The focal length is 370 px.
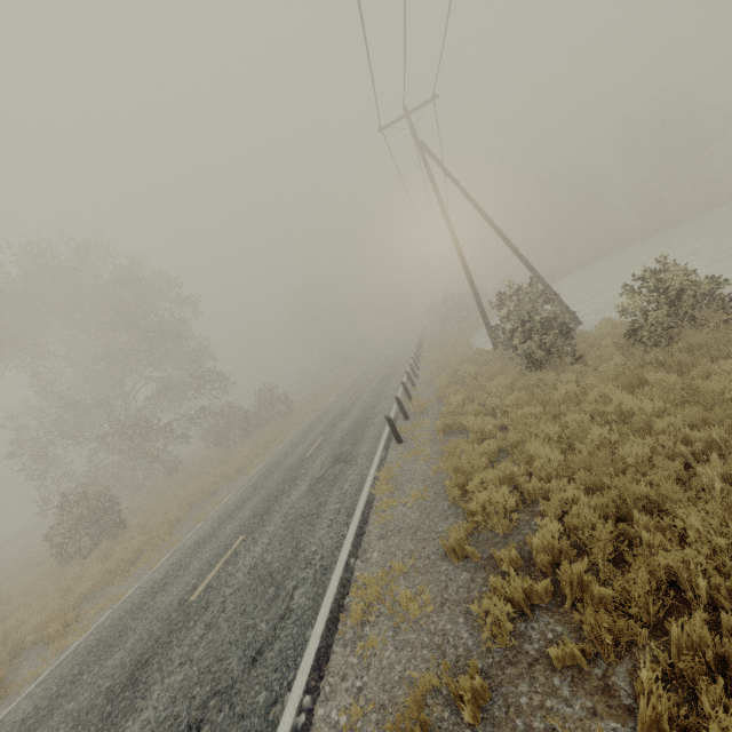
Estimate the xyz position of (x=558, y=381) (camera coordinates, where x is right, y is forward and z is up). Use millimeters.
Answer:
(5311, 10086, -426)

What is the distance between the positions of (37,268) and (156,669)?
26265mm

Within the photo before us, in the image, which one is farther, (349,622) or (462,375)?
(462,375)

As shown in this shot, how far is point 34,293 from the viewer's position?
21.5m

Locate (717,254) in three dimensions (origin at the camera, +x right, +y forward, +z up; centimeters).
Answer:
(1781, 1853, 565)

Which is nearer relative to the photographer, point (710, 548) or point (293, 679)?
point (710, 548)

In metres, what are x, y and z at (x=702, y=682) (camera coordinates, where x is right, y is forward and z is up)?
(2.73, 2.97, -2.57)

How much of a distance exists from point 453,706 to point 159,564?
35.2ft

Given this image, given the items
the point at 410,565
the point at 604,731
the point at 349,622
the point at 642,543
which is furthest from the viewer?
the point at 410,565

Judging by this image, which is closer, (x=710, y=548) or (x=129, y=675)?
(x=710, y=548)

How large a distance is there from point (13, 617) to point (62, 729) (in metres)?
9.58

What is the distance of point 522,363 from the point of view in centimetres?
1270

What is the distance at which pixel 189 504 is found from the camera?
17406 millimetres

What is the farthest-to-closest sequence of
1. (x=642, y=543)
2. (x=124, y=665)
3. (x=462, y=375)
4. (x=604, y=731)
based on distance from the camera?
(x=462, y=375) → (x=124, y=665) → (x=642, y=543) → (x=604, y=731)

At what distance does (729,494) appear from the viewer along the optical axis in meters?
4.31

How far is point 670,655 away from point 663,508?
7.13 ft

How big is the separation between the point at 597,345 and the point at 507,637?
10.8 meters

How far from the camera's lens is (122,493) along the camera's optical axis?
3059 centimetres

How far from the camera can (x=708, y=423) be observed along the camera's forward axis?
5750 mm

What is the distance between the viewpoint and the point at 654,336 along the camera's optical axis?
880 cm
